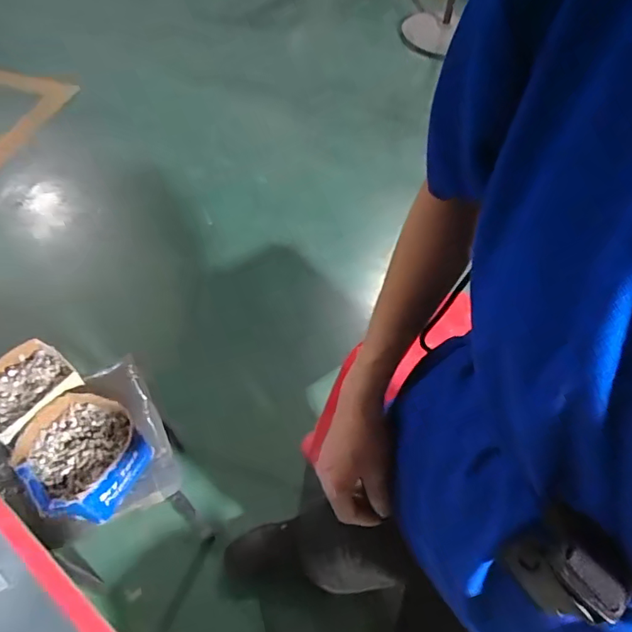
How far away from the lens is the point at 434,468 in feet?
1.201

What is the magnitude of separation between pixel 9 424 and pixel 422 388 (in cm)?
62.0

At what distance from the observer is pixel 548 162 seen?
7.97 inches

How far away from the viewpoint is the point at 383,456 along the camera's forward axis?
46.7cm

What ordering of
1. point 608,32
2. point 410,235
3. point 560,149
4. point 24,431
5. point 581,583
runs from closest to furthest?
point 608,32 → point 560,149 → point 581,583 → point 410,235 → point 24,431

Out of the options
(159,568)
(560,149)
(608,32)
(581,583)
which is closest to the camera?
(608,32)

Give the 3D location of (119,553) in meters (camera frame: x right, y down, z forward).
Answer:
(-0.420, 0.508, 1.095)

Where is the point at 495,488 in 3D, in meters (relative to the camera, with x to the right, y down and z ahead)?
(0.113, 0.108, 0.309)

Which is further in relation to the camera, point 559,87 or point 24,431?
point 24,431

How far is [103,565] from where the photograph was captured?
3.537ft

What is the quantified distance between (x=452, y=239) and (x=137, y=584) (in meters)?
1.083

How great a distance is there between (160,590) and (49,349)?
0.650m

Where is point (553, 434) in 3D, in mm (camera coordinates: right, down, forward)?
(106, 53, 218)

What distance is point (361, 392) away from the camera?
0.437 metres

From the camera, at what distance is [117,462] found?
0.715 metres

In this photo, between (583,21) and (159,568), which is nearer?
(583,21)

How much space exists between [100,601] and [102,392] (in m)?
0.492

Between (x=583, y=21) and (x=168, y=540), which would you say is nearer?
(x=583, y=21)

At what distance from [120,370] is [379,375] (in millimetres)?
644

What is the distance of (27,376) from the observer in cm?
79.2

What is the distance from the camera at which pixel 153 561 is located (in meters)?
1.137

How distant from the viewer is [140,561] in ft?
3.684

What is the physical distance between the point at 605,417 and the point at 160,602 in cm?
120.4
